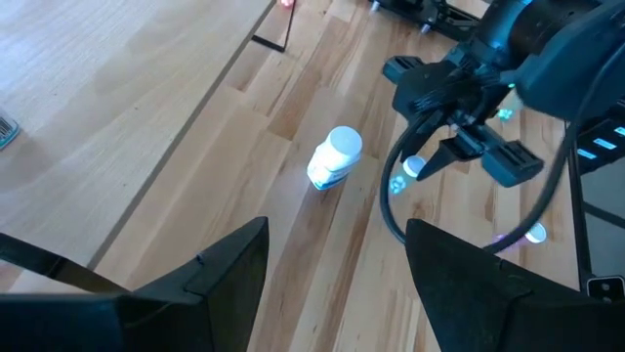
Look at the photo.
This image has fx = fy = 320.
Query: Would the white bottle at (335, 159) turn out too wide for fingers spreading to 6 cm? Format: JSON
Result: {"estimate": false}
Query: Should the white cap at (415, 161) go left or right if it is to be horizontally centred in this photo? Format: JSON
Result: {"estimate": "left"}
